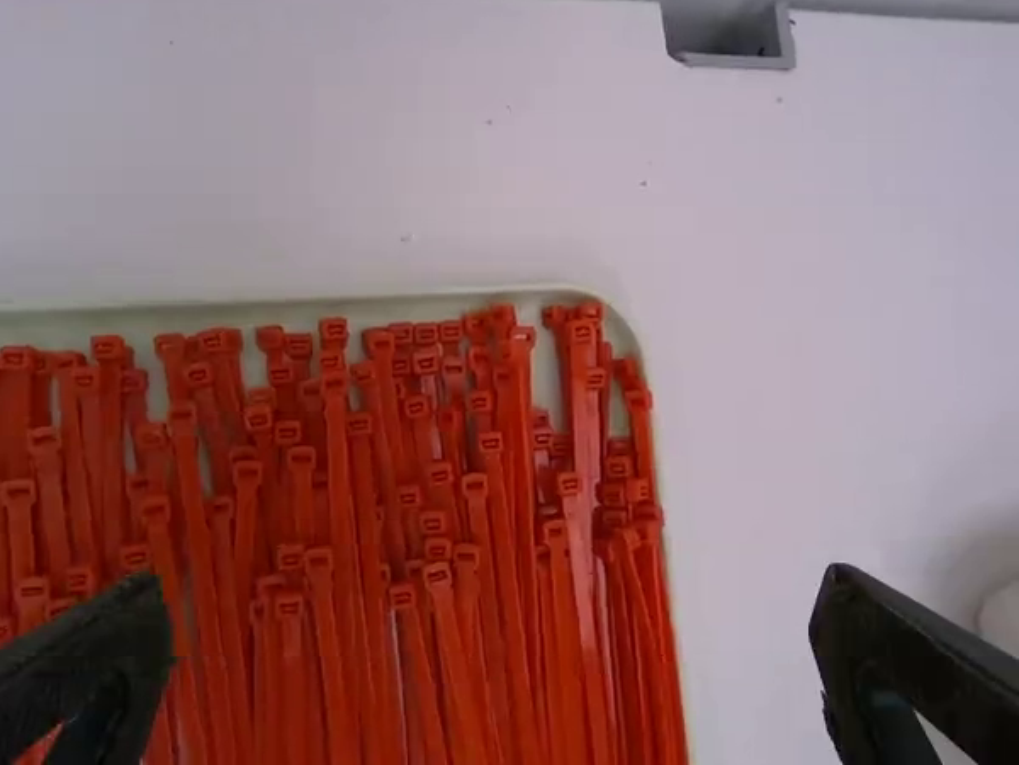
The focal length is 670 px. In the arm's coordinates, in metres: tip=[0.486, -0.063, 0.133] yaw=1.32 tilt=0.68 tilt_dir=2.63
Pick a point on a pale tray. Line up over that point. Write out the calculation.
Pale tray: pixel (136, 318)
Where the gripper would land: (409, 538)
Gap right in the image ≈ -0.096 m
Gap up in the image ≈ 0.075 m
Image right, in the arm's axes = (cos(yaw), sin(yaw)) = (cos(1.32), sin(1.32)) = (0.248, 0.969)
Image up, in the arm's axes = (-sin(yaw), cos(yaw)) = (-0.969, 0.248)
Move = gap right × image right + gap up × image up = -0.096 × (0.248, 0.969) + 0.075 × (-0.969, 0.248) = (-0.096, -0.074) m
Goal = tip + move = (0.486, -0.063) + (-0.096, -0.074) = (0.390, -0.137) m
Length of the move = √((-0.096)² + (-0.074)²) = 0.121 m
Lined up already (within 0.02 m)? 0.121 ≥ 0.02, so no
